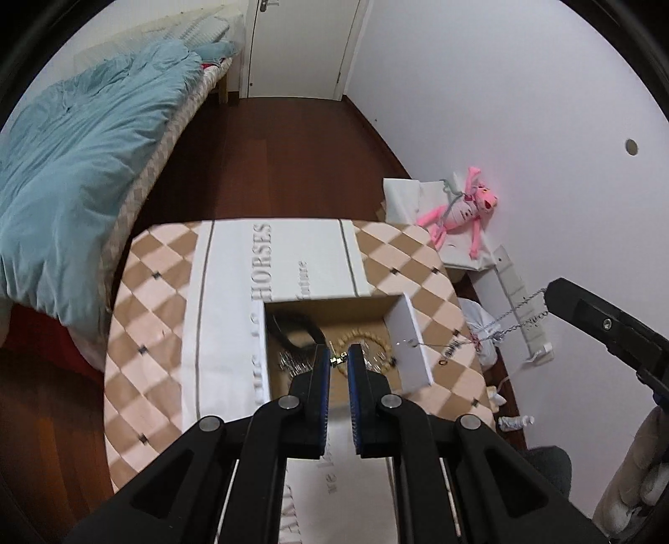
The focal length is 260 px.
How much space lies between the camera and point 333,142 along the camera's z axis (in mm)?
1466

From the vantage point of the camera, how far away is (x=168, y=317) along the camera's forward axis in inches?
11.75

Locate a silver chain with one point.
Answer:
[517,326]

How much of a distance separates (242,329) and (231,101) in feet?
7.32

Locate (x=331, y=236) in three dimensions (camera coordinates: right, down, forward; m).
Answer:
(-0.009, -0.081, 0.434)

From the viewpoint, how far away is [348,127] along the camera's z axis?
165.5 centimetres

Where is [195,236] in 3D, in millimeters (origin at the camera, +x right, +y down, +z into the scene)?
(-234, -80, 375)

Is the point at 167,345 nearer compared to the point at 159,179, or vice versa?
the point at 167,345

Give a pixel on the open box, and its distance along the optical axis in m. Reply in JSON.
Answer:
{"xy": [412, 335], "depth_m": 0.298}

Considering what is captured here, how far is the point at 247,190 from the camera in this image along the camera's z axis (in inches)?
42.81

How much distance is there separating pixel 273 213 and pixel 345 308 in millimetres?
842

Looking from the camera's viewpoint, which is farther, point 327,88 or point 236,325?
point 327,88

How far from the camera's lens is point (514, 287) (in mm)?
735

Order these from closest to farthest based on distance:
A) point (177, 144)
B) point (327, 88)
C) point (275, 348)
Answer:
point (275, 348)
point (177, 144)
point (327, 88)

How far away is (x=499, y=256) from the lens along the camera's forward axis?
79.2cm

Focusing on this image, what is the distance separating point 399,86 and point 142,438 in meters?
1.76

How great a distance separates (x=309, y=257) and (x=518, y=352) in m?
0.81

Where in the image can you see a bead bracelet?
[368,337]

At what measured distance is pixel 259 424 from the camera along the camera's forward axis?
0.07 metres

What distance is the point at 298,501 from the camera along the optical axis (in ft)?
0.71
